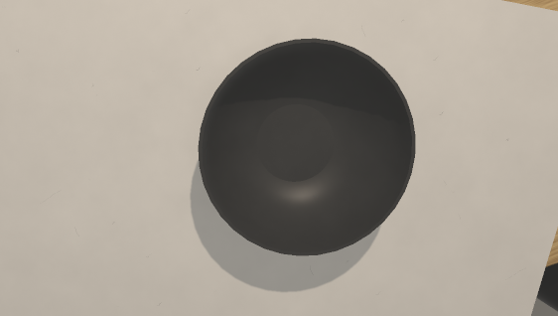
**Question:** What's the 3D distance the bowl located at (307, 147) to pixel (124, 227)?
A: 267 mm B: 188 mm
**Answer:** B

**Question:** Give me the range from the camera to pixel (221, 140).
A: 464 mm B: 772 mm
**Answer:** A

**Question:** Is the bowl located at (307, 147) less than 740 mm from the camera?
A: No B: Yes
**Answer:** B

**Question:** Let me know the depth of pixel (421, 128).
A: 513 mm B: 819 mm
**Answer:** A

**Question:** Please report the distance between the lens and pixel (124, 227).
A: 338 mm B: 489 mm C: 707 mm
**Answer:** B

